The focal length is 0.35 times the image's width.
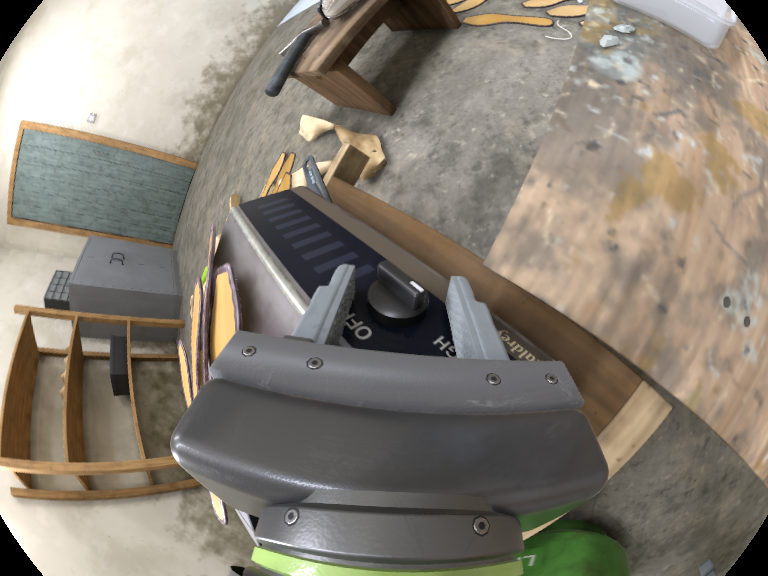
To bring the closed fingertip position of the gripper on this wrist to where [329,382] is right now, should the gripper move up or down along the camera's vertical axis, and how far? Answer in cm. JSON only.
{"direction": "down", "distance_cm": 2.6}

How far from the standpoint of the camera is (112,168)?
1320mm

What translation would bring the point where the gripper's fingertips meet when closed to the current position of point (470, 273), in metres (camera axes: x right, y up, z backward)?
(0.060, 0.010, -0.049)

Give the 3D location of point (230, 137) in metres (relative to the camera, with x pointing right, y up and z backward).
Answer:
(-0.974, 0.955, -1.326)

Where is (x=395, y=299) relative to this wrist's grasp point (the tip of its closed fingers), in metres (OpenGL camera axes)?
(-0.004, -0.009, 0.005)

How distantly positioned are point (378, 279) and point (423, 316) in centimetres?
3.6

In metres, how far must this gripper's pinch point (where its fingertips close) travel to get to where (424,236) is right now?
0.09

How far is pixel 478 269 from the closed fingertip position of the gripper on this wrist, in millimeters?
81

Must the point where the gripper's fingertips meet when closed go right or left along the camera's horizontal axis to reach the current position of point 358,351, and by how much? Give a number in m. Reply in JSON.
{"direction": "left", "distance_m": 0.018}

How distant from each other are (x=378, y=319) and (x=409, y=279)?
1.16 inches

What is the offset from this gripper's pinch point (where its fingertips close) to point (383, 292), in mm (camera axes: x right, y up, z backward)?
(-11, -5, 1)

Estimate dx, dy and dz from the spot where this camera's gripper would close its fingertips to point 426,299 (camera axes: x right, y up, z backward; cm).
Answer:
(1.5, -0.9, 0.1)

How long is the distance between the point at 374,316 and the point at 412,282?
0.03m

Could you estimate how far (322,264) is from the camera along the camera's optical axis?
0.20 metres

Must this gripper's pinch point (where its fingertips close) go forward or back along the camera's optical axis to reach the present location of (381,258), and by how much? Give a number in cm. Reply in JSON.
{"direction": "forward", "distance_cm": 4.1}

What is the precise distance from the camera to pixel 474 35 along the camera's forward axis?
40.3 cm

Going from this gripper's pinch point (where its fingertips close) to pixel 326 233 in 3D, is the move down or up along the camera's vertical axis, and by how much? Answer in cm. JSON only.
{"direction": "up", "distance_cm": 4.6}

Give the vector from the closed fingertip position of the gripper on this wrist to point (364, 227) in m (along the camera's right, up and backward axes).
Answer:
(-0.029, 0.053, -0.076)

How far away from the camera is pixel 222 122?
163.9cm

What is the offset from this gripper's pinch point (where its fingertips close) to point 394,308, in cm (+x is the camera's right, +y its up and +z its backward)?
(-0.5, -1.4, 1.0)
